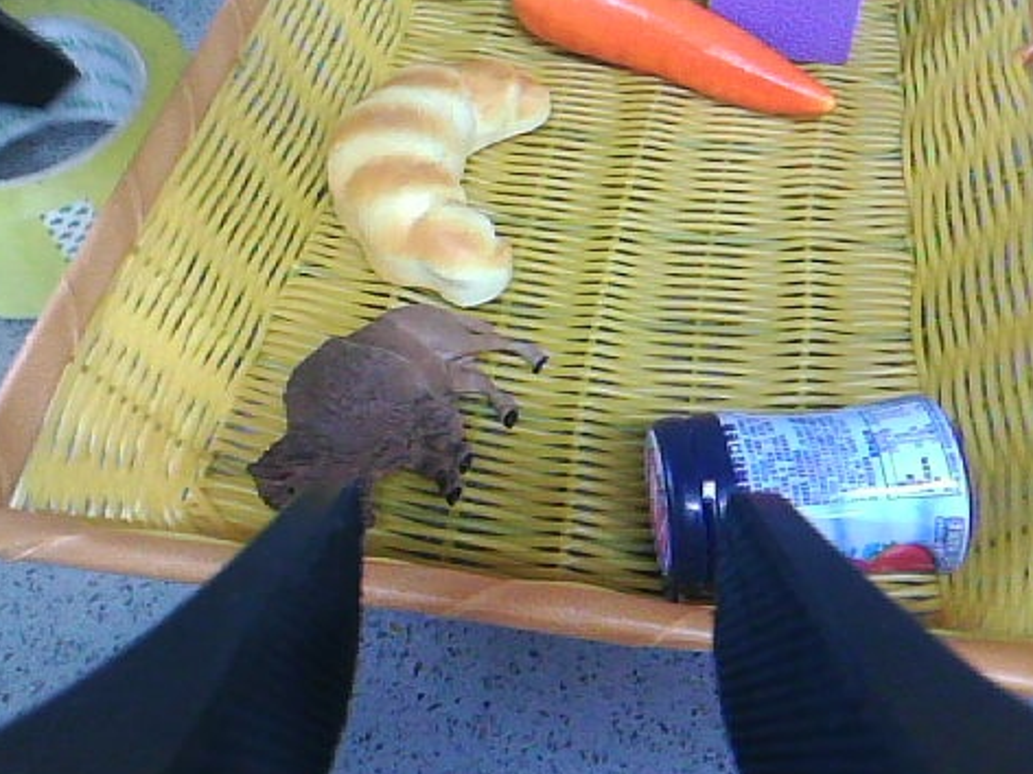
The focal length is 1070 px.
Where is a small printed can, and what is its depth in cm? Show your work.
Position in the image: (872, 473)
Endpoints: (654, 511), (967, 477)
Size in pixels = sqrt((967 - 654)^2 + (511 - 477)^2) = 315 px
True size: about 8.1 cm
Distance = focal length * true size / size in pixels = 1070 * 8.1 / 315 = 27.5 cm
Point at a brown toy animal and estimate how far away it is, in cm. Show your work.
Position in the image: (370, 396)
Endpoints: (291, 375), (470, 456)
Size in pixels = sqrt((470 - 291)^2 + (456 - 375)^2) = 196 px
True size: about 5.9 cm
Distance = focal length * true size / size in pixels = 1070 * 5.9 / 196 = 32.2 cm
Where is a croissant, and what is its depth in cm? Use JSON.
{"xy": [401, 149], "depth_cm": 36.8}
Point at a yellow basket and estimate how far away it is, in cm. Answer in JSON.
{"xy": [915, 241], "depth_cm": 38.9}
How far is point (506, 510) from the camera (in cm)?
32.3
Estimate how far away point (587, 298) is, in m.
0.376
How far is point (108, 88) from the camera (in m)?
0.423
